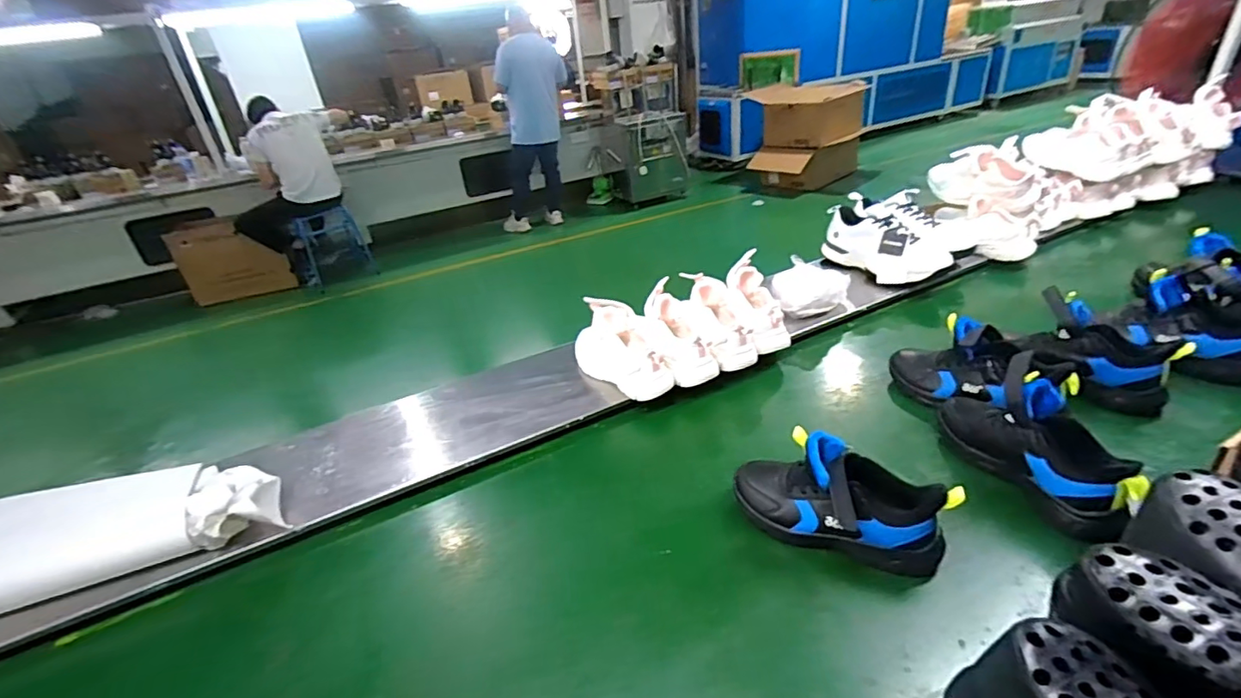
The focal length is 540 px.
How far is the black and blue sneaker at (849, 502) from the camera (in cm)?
63.0
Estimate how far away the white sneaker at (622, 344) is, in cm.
93.2
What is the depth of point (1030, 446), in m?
0.639
